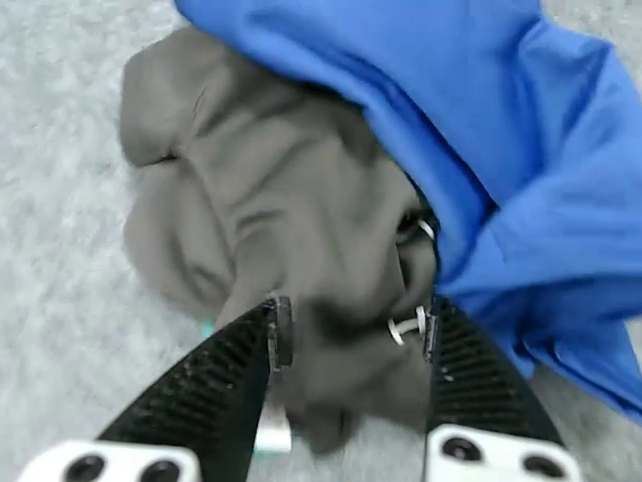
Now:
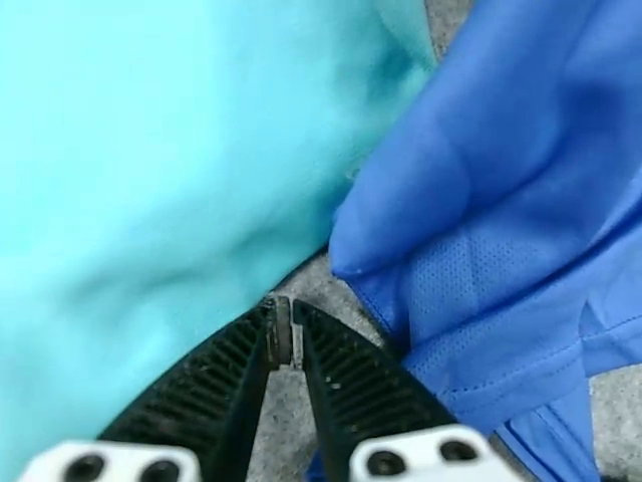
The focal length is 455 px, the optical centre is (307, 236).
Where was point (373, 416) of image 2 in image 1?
on the gripper
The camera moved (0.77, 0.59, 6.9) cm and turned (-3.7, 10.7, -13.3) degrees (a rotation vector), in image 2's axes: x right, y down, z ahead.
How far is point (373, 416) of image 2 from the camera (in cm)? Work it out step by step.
Same point in image 1: it moves with the camera, so can't triangulate
Estimated depth ≈ 8.6 cm
